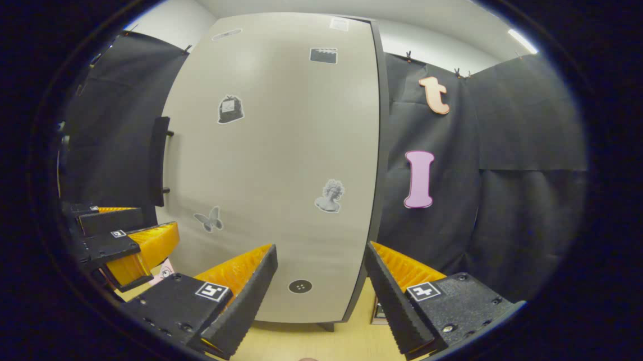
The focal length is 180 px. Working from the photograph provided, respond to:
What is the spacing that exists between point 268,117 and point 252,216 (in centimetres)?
14.5

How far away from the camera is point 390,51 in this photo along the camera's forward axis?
830 mm

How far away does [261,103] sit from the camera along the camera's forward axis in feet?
0.682

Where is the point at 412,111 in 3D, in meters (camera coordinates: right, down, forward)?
(0.494, -0.421, 0.815)

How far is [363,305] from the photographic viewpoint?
0.455 meters

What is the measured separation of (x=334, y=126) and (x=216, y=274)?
21.9 centimetres

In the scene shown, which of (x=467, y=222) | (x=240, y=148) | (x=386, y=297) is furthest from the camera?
(x=467, y=222)

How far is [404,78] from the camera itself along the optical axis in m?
0.826

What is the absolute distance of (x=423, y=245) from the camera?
2.472 ft

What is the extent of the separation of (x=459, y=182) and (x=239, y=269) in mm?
1040

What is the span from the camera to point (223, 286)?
2.67 inches

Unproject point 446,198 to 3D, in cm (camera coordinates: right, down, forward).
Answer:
(64.7, 10.6, 76.2)

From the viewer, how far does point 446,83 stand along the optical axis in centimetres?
79.9

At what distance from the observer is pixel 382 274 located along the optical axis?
0.100 m

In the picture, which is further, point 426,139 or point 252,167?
point 426,139

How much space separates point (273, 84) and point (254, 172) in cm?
13.9

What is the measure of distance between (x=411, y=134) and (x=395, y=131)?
9.2 centimetres

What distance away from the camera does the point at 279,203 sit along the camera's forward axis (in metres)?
0.220

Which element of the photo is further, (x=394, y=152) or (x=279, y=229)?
(x=394, y=152)

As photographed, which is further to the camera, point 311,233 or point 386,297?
point 311,233

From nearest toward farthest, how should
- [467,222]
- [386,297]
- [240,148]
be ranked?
[386,297], [240,148], [467,222]

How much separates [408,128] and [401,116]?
0.251ft

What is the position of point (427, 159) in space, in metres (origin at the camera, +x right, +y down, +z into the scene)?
(0.530, -0.117, 0.785)
